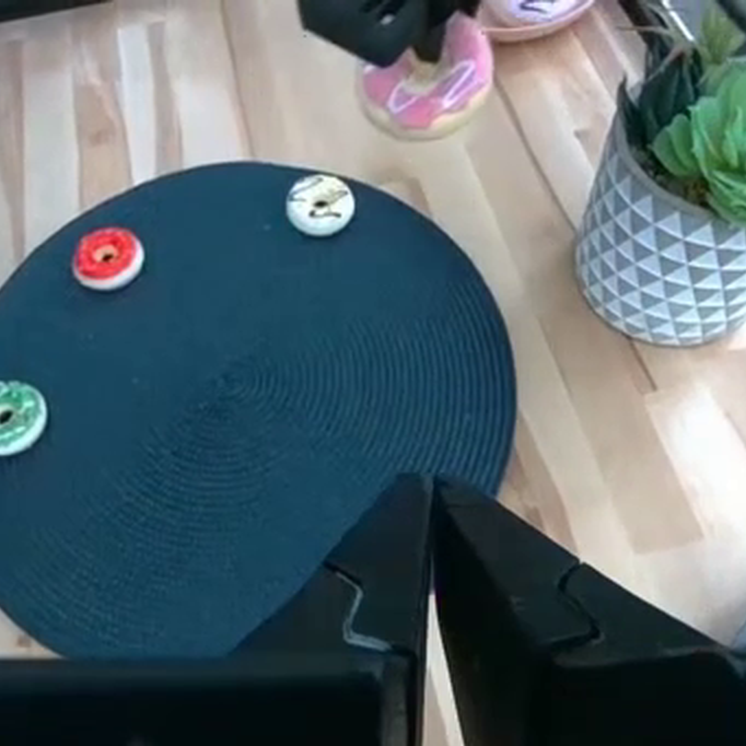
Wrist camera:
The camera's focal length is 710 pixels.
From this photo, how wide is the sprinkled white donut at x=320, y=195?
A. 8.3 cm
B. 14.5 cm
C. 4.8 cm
C

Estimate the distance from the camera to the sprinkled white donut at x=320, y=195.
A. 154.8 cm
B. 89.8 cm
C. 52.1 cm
C

